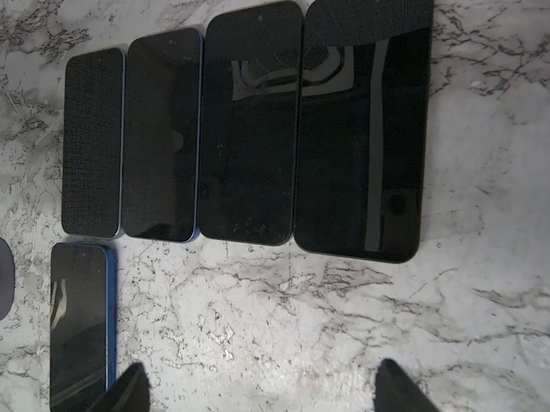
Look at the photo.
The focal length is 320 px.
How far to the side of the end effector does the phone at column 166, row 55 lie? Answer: 6.4 cm to the left
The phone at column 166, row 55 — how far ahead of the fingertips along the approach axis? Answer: 19.8 cm
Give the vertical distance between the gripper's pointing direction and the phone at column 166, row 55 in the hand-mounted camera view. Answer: 7.1 cm up
